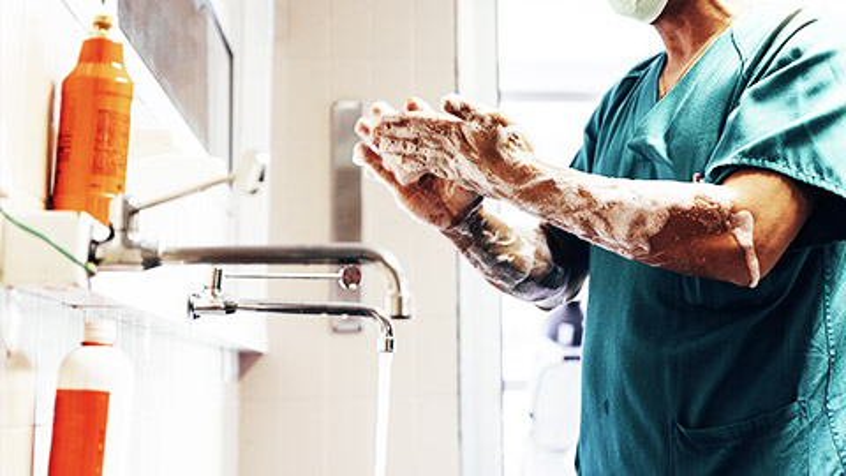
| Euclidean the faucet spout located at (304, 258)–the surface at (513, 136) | 0.35 m |
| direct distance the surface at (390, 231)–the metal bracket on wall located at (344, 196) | 0.12 m |
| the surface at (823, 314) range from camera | 1.80 m |
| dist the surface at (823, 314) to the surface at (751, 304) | 0.09 m |
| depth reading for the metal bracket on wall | 3.02 m |
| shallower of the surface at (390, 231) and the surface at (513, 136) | the surface at (513, 136) |
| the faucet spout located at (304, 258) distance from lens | 1.51 m |
